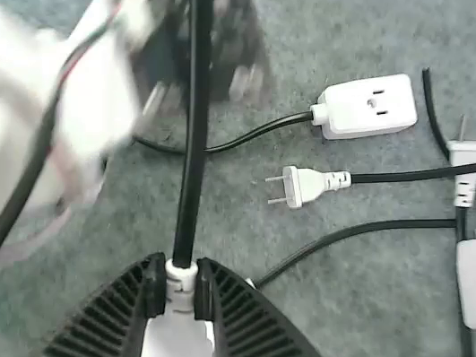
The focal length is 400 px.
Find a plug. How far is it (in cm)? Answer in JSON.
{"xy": [370, 107], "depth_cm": 23.1}
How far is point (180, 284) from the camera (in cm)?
12.8
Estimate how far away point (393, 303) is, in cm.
23.8
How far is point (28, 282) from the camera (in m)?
0.232
